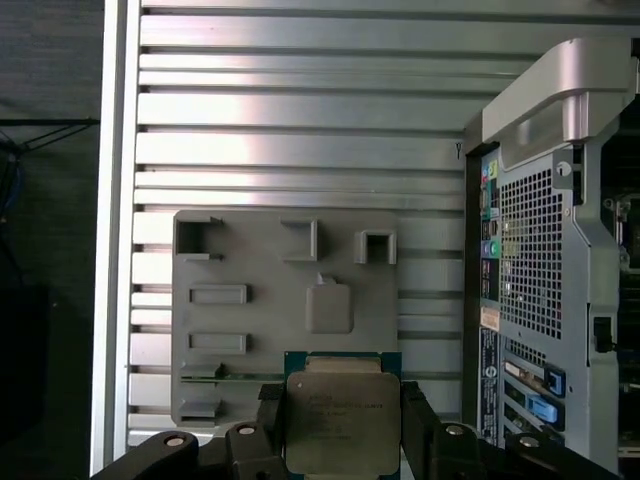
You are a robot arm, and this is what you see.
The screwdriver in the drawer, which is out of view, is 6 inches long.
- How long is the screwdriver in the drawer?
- The screwdriver in the drawer is 6 inches long.
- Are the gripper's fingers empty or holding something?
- The gripper's fingers are holding a processor.
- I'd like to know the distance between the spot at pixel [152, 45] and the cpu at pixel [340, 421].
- About 40 centimetres
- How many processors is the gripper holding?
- The gripper is holding one processor.
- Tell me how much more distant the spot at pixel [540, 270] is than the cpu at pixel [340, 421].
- About 12 centimetres
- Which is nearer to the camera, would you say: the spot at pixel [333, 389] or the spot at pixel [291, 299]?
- The spot at pixel [333, 389]
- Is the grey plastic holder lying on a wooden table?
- No, the grey plastic holder is lying on a ridged metal surface.
